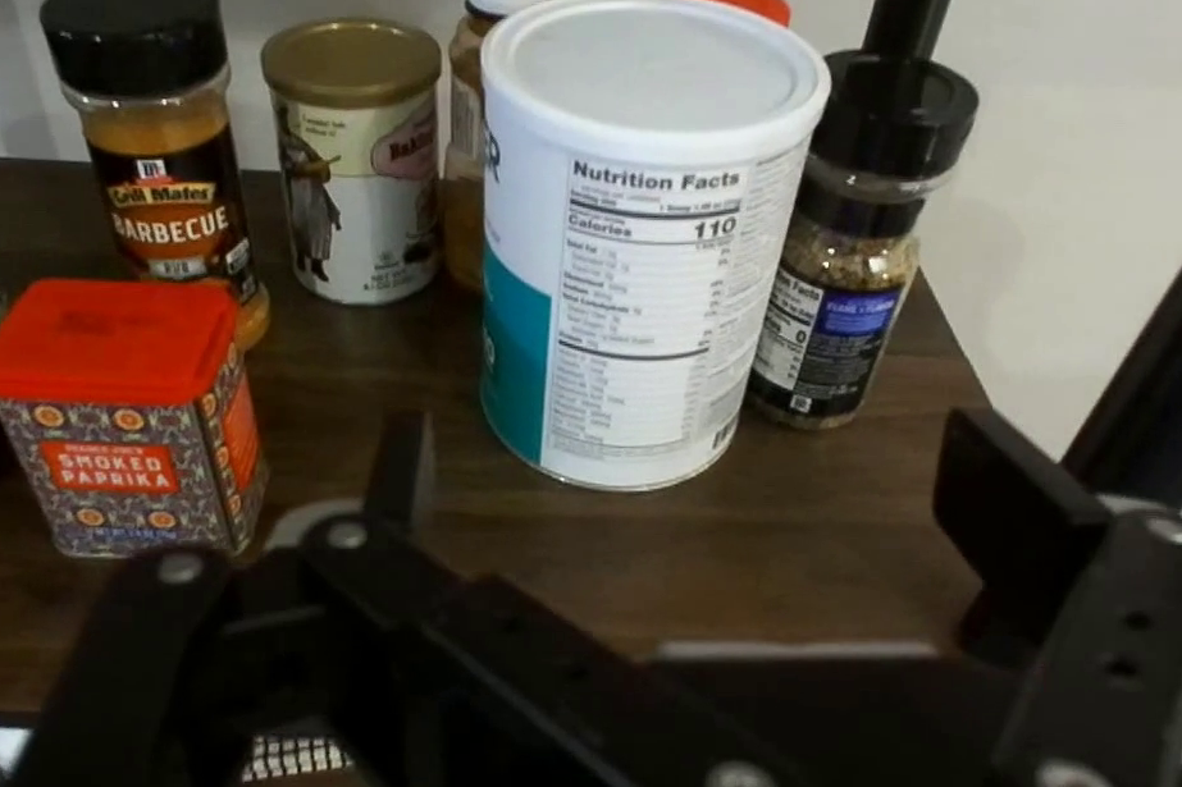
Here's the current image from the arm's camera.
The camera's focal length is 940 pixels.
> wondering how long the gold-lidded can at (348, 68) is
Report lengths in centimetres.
I make the gold-lidded can at (348, 68) about 11.8 centimetres.
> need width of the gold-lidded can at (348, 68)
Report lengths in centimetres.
Probably around 6.3 centimetres.
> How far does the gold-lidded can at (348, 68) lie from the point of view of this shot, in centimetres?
It's roughly 35.9 centimetres from the lens.
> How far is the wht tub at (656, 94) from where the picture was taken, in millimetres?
The camera is 268 millimetres from the wht tub at (656, 94).
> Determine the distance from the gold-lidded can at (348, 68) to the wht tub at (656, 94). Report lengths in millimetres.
Estimated: 143 millimetres.
